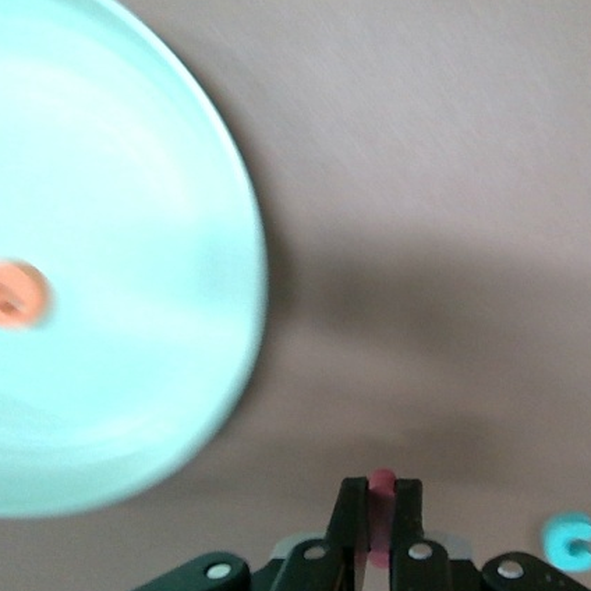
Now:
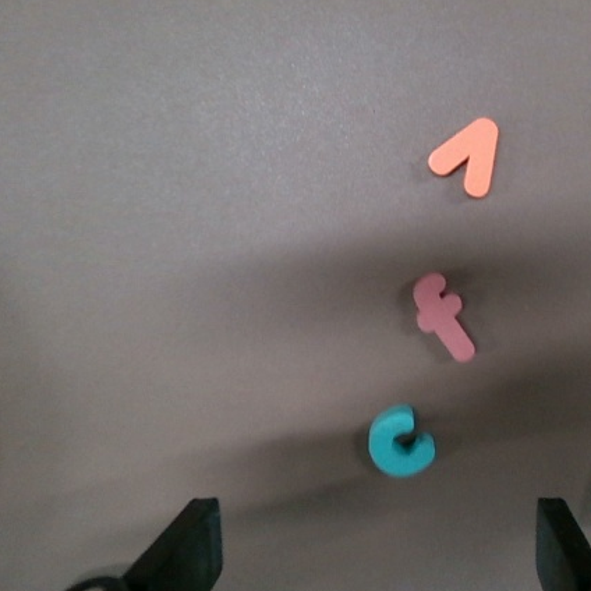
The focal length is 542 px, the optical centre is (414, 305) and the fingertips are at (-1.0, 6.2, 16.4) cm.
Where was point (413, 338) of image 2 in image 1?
out of view
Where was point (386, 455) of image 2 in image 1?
[556, 546]
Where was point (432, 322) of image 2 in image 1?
out of view
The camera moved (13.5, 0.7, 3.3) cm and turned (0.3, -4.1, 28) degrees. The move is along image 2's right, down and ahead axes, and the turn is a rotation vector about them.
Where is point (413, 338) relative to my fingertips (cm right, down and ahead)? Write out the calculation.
Same point in image 1: out of view, so can't triangulate
Depth by eye ≈ 19.7 cm
Right of the camera = (x - centre x) * depth / focal length = (413 - 414) * 19.7 / 542 = 0.0 cm
Down from the camera = (y - centre y) * depth / focal length = (338 - 305) * 19.7 / 542 = 1.2 cm
From the fingertips = (right, down, depth) - fingertips = (0.0, 1.2, 19.7) - (-1.0, 6.2, 16.4) = (1.0, -5.0, 3.3) cm
Between the fingers? no
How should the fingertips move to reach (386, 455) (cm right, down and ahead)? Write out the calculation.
Same point in image 1: (556, 546)
Lens distortion: small
Corrected for the turn = (556, 546) rotated by (-0.3, 4.1, -28) degrees = (698, 449)
Disparity in x = 698 - 386 = 312 px
Pixels from centre = 698 - 414 = 284 px
Depth = (focal length * move right - pixels from centre * move ahead) / disparity = (542 * 13.5 - 284 * 3.3) / 312 = (7317 - 937.2) / 312 = 6379.8 / 312 = 20.4 cm
Right of the camera = (x - centre x) * depth / focal length = (386 - 414) * 20.4 / 542 = -1.1 cm
Down from the camera = (y - centre y) * depth / focal length = (455 - 305) * 20.4 / 542 = 5.6 cm
From the fingertips = (right, down, depth) - fingertips = (-1.1, 5.6, 20.4) - (-1.0, 6.2, 16.4) = (-0.1, -0.6, 4.0) cm
Between the fingers? no
